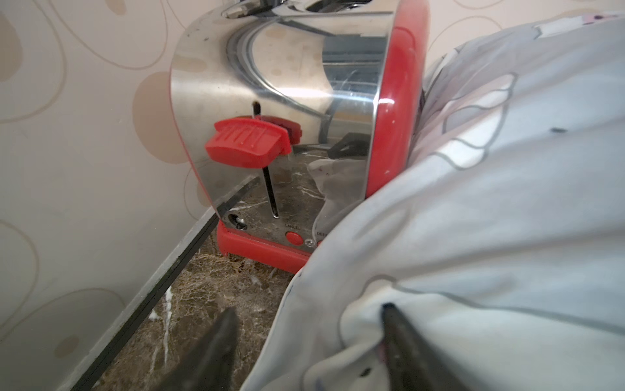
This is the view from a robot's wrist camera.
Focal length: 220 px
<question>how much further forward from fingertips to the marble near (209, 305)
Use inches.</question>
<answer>3.2 inches</answer>
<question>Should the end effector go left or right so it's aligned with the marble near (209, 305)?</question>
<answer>left</answer>
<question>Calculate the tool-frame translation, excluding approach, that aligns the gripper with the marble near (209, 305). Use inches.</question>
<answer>left: 3.9 inches / down: 3.9 inches</answer>
